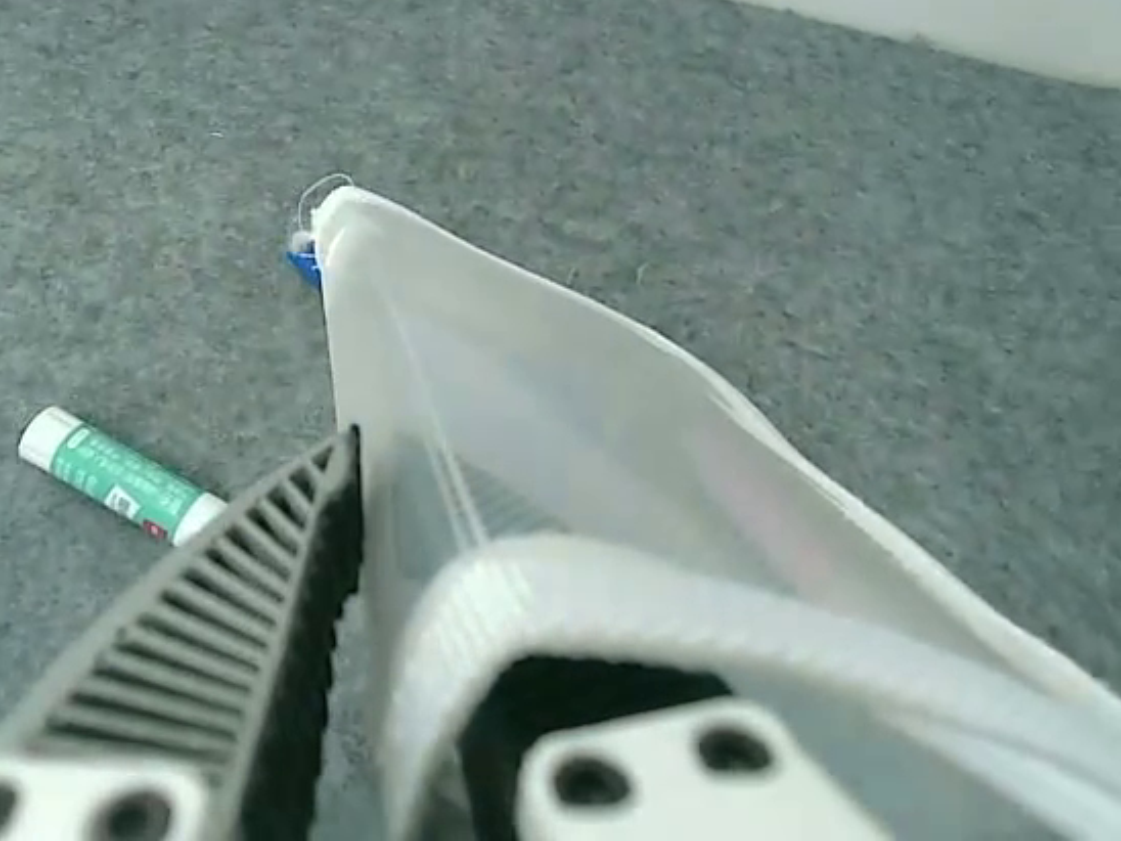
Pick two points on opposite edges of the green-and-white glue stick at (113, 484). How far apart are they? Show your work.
Real span ≈ 2.1 cm
Edge pixels: (102, 506), (133, 451)
Span in the image = √((133 − 102)² + (506 − 451)²) = 63 px
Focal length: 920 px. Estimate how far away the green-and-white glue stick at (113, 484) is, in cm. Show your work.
Depth = focal length × real span ÷ span in the image = 920 × 2.1 ÷ 63 = 30.7 cm
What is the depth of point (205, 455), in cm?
33.1
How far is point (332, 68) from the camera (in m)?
0.42
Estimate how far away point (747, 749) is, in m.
0.08
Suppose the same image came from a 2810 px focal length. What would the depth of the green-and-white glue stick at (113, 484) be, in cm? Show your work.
Depth = focal length × real span ÷ span in the image = 2810 × 2.1 ÷ 63 = 93.7 cm
